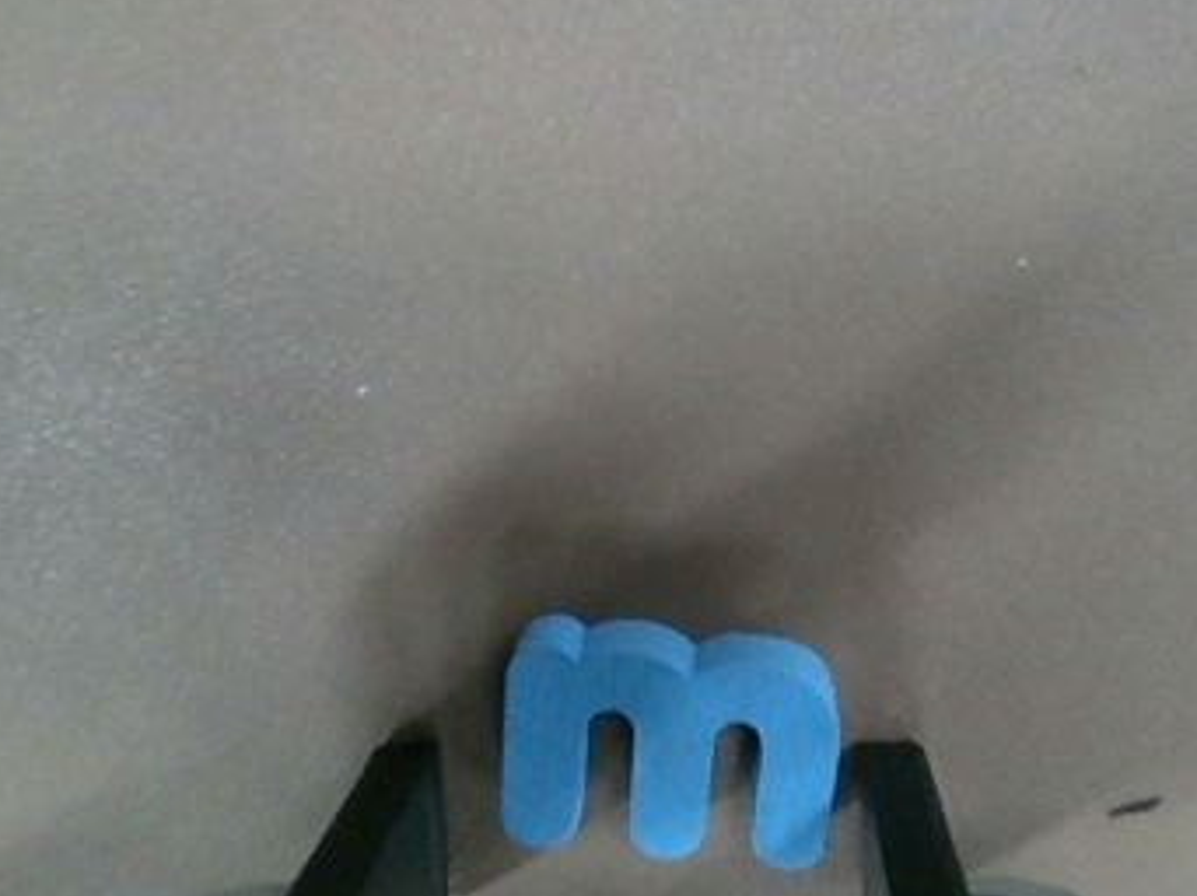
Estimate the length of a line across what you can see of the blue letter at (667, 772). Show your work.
Physical span ≈ 2.5 cm
Opposite edges: (661, 856), (679, 636)
Span in pixels = √((679 − 661)² + (856 − 636)²) = 221 px
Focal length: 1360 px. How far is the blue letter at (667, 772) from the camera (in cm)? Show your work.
Depth = focal length × physical span / span in pixels = 1360 × 2.5 / 221 = 15.4 cm
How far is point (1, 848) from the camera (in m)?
0.157
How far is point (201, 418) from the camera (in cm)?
14.7
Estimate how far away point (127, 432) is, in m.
0.147
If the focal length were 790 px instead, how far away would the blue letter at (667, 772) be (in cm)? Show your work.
Depth = focal length × physical span / span in pixels = 790 × 2.5 / 221 = 8.9 cm
